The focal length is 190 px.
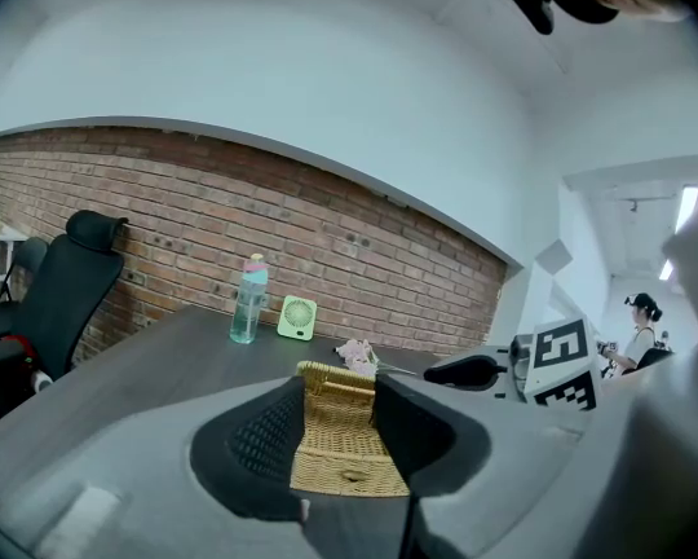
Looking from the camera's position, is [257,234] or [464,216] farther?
[464,216]

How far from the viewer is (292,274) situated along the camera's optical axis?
790 millimetres

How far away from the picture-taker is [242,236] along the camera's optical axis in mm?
719

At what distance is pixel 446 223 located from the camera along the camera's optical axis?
893 millimetres

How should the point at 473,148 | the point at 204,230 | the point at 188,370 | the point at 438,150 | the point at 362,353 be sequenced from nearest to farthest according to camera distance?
the point at 188,370 < the point at 362,353 < the point at 204,230 < the point at 438,150 < the point at 473,148

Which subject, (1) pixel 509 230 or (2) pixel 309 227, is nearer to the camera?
(2) pixel 309 227

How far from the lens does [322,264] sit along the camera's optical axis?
0.821 metres

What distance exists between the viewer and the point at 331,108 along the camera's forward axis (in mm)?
626

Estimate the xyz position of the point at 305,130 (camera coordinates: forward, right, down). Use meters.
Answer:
(0.613, -0.159, -0.556)

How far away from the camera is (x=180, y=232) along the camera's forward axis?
640 millimetres

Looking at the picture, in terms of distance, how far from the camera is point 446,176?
800 millimetres

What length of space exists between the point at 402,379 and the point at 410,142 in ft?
3.081

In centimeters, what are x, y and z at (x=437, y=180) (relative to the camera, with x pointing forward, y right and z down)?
(78.7, 40.1, -44.9)

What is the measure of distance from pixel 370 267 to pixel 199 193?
0.805 metres

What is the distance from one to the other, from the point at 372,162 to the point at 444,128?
48.8 centimetres

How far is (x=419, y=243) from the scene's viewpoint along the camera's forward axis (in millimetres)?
944

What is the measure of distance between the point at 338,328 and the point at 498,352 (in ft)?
2.352
